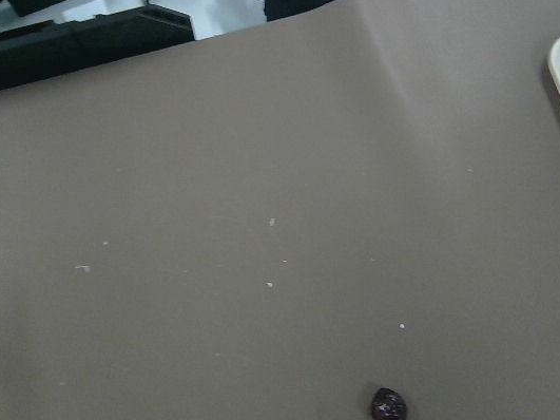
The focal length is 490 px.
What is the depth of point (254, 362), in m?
0.409
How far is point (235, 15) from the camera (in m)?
0.629
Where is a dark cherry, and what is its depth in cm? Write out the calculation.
Position in the image: (389, 403)
Endpoints: (370, 403), (405, 403)
Apparent span = 405 - 370 = 35 px
Actual span ≈ 2.8 cm
Depth = focal length · actual span / apparent span = 490 · 2.8 / 35 = 39.2 cm
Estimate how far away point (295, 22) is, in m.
0.510
